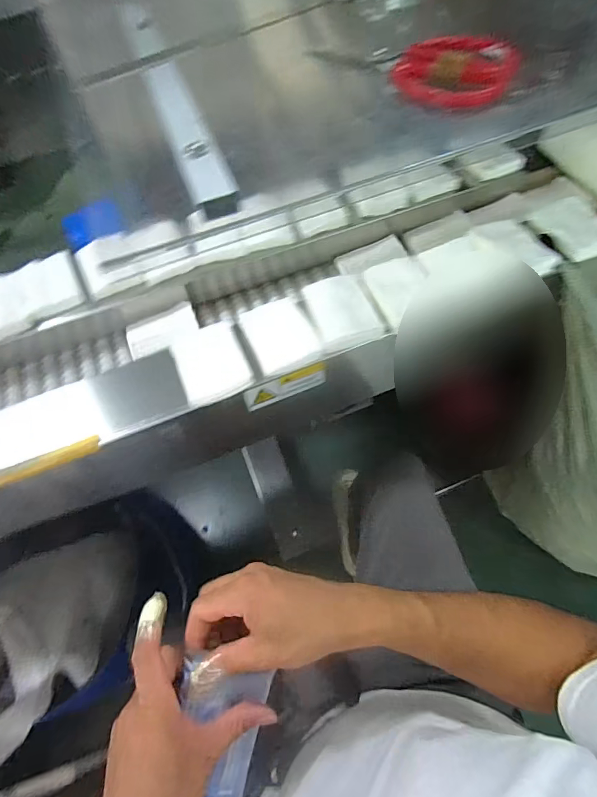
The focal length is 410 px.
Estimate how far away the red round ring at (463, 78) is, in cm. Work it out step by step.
Endpoints: (389, 72), (517, 71)
Physical span: about 11.1 cm
Span in the image = sqrt((517 - 389)^2 + (72 - 71)^2) = 128 px
Depth = focal length * physical span / span in the image = 410 * 11.1 / 128 = 35.6 cm
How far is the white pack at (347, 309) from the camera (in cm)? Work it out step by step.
Endpoints: (327, 278), (356, 346)
Physical span: about 9.4 cm
Span in the image = sqrt((356 - 327)^2 + (346 - 278)^2) = 74 px
Depth = focal length * physical span / span in the image = 410 * 9.4 / 74 = 52.1 cm
